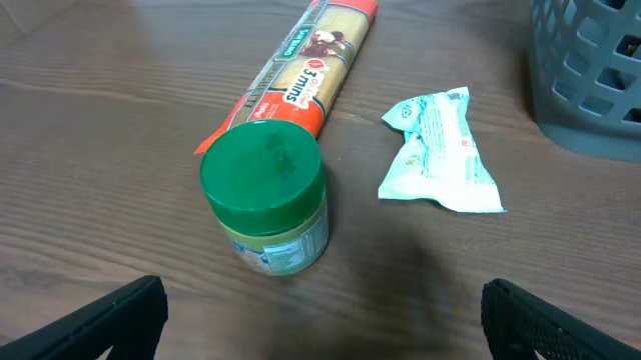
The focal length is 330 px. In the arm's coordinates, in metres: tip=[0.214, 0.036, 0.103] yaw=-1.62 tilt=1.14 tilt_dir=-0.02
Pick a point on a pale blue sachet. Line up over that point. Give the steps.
Pale blue sachet: pixel (441, 150)
Where the gripper would land: below the picture
Offset right in the picture ≈ 0.079 m
Offset up in the picture ≈ 0.126 m
Picture right, in the arm's axes = (cos(yaw), sin(yaw)) = (cos(-1.62), sin(-1.62)) = (-0.049, -0.999)
Picture up, in the arm's axes = (-sin(yaw), cos(yaw)) = (0.999, -0.049)
Move = offset right × picture right + offset up × picture up = 0.079 × (-0.049, -0.999) + 0.126 × (0.999, -0.049) = (0.122, -0.085) m
Target = tip + move = (0.214, 0.036) + (0.122, -0.085) = (0.336, -0.049) m
Distance to move = √(0.122² + (-0.085)²) = 0.149 m
Lined up before the move (within 0.02 m)? 0.149 ≥ 0.02, so no
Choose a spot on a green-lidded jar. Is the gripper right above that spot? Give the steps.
Green-lidded jar: pixel (265, 195)
Where the gripper would land: below the picture
Offset right in the picture ≈ -0.029 m
Offset up in the picture ≈ 0.061 m
Picture right, in the arm's axes = (cos(yaw), sin(yaw)) = (cos(-1.62), sin(-1.62)) = (-0.049, -0.999)
Picture up, in the arm's axes = (-sin(yaw), cos(yaw)) = (0.999, -0.049)
Move = offset right × picture right + offset up × picture up = -0.029 × (-0.049, -0.999) + 0.061 × (0.999, -0.049) = (0.062, 0.026) m
Target = tip + move = (0.214, 0.036) + (0.062, 0.026) = (0.276, 0.062) m
Distance to move = √(0.062² + 0.026²) = 0.067 m
Lined up (within 0.02 m)? 0.067 ≥ 0.02, so no
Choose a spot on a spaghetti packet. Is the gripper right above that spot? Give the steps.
Spaghetti packet: pixel (301, 74)
Where the gripper would land: below the picture
Offset right in the picture ≈ -0.025 m
Offset up in the picture ≈ 0.236 m
Picture right, in the arm's axes = (cos(yaw), sin(yaw)) = (cos(-1.62), sin(-1.62)) = (-0.049, -0.999)
Picture up, in the arm's axes = (-sin(yaw), cos(yaw)) = (0.999, -0.049)
Move = offset right × picture right + offset up × picture up = -0.025 × (-0.049, -0.999) + 0.236 × (0.999, -0.049) = (0.237, 0.013) m
Target = tip + move = (0.214, 0.036) + (0.237, 0.013) = (0.451, 0.049) m
Distance to move = √(0.237² + 0.013²) = 0.237 m
Lined up (within 0.02 m)? 0.237 ≥ 0.02, so no
